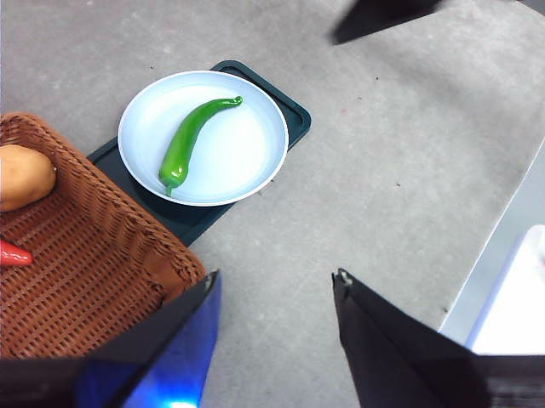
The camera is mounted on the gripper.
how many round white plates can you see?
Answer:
there's just one round white plate.
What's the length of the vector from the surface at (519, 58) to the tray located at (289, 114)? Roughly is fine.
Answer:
approximately 425 mm
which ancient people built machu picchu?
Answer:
the inca
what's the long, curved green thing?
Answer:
it's a green chili pepper.
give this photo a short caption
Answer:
robot gripper above a plate and basket
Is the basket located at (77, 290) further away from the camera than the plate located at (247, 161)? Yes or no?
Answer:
no
